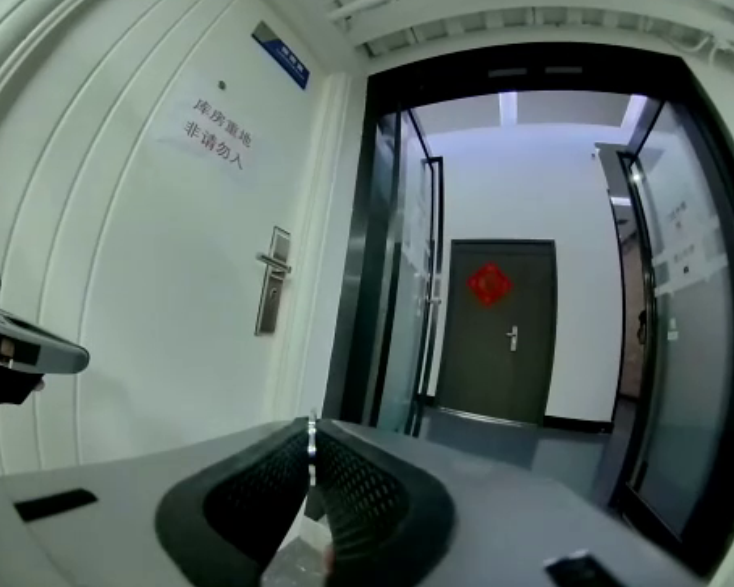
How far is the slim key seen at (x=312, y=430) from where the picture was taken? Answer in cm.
9.6 cm

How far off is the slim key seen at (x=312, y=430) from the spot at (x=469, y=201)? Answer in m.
4.038 m

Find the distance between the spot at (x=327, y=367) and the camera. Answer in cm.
92.2 cm

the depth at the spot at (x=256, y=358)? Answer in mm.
632 mm

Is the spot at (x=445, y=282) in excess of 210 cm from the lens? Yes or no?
yes

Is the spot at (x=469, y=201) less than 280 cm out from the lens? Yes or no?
no

